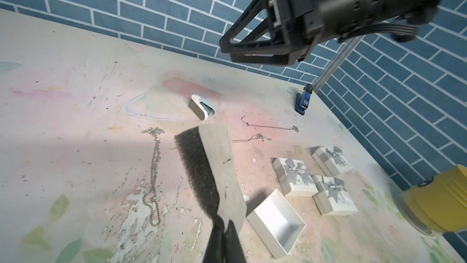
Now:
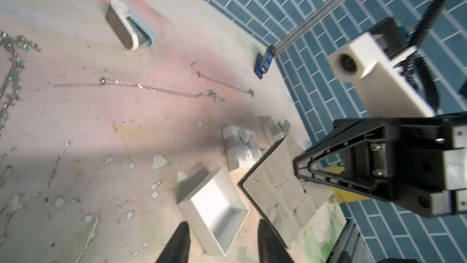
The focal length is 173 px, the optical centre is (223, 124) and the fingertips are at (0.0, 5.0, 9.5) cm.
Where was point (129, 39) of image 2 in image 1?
[202, 114]
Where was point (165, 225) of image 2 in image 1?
[240, 231]
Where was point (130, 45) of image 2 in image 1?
[203, 118]
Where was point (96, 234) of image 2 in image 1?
[201, 231]
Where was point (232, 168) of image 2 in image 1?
[286, 192]
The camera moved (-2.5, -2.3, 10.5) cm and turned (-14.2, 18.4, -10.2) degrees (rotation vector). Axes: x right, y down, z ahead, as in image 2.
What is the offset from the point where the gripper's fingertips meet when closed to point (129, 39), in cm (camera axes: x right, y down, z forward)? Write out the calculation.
Same point in image 1: (202, 114)
Lens distortion: small, but non-square pixels can throw off triangulation
Estimated depth ≈ 24.3 cm
Right of the camera ≈ -13.2 cm
Down from the camera ≈ -11.1 cm
From the fingertips = (right, down, depth) - fingertips = (-13.2, -11.1, 24.3) - (0.0, 5.0, 9.5) = (-13.2, -16.1, 14.8) cm
Between the fingers? no
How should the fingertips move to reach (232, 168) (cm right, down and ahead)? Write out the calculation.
Same point in image 1: (286, 192)
Lens distortion: small, but non-square pixels can throw off triangulation
Estimated depth ≈ 29.4 cm
Right of the camera ≈ 1.5 cm
Down from the camera ≈ 7.0 cm
From the fingertips = (right, down, depth) - fingertips = (1.5, 7.0, 29.4) - (0.0, 5.0, 9.5) = (1.5, 2.0, 19.9) cm
Between the fingers? no
